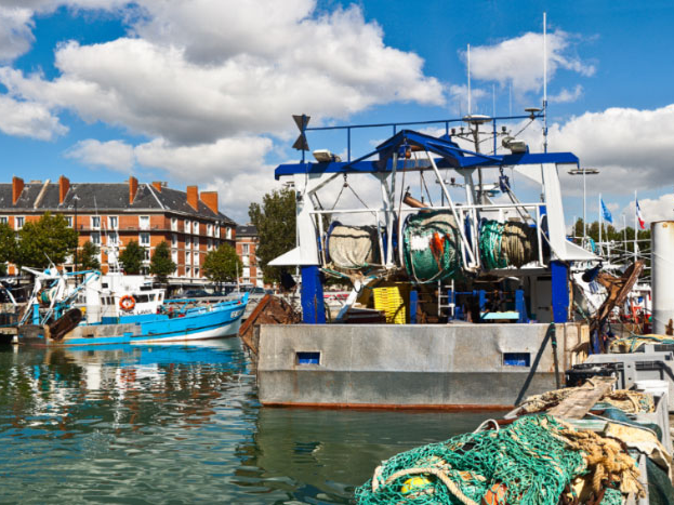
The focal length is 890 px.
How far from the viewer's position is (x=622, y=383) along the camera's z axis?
12657 mm

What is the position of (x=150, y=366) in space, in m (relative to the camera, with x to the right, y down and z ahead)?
(-6.82, 4.26, 34.97)

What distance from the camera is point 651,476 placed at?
8.74 metres

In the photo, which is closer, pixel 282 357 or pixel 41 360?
pixel 282 357

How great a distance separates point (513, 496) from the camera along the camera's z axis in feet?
20.2

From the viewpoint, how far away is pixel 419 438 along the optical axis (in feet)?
50.8

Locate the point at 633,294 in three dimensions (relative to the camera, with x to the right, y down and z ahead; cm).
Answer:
(1329, 190, 3871)

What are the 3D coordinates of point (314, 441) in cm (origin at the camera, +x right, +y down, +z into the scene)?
(-36, 333, 1596)

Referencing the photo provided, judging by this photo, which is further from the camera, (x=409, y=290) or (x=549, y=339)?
(x=409, y=290)

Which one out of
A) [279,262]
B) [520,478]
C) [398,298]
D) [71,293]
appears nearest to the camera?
[520,478]

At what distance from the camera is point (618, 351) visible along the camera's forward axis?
18444mm

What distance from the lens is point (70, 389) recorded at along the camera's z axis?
27.3m

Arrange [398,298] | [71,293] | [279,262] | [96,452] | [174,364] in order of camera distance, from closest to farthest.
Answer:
[96,452] < [279,262] < [398,298] < [174,364] < [71,293]

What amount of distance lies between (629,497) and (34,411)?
706 inches

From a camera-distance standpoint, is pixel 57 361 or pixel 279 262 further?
pixel 57 361

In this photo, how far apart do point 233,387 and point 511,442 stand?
2005 centimetres

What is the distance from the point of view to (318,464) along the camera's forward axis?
47.1ft

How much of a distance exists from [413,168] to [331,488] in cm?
817

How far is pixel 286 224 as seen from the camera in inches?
2965

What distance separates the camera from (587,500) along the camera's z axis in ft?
23.2

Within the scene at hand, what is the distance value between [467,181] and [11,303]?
4978 cm

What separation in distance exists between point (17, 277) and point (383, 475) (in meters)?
67.0

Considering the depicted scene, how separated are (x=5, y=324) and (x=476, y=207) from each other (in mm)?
37873
